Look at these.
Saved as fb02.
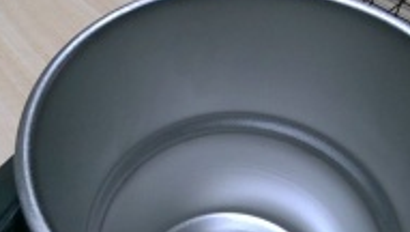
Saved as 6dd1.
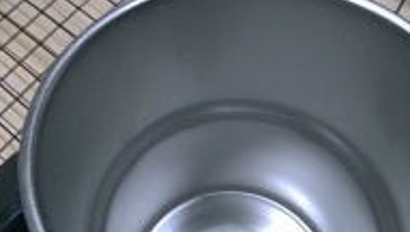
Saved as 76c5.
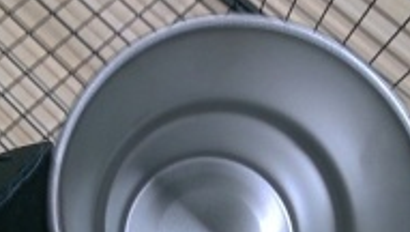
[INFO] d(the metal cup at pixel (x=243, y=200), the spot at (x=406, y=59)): 14.1 centimetres.
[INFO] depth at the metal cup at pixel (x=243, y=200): 10.9 centimetres.
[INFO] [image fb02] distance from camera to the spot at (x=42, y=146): 6.8 centimetres.
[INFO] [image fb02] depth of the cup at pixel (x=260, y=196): 12.2 centimetres.
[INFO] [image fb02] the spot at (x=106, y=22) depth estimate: 8.0 centimetres.
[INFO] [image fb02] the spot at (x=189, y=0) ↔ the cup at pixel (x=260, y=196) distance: 5.7 centimetres.
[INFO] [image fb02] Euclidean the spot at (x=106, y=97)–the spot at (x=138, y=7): 1.8 centimetres.
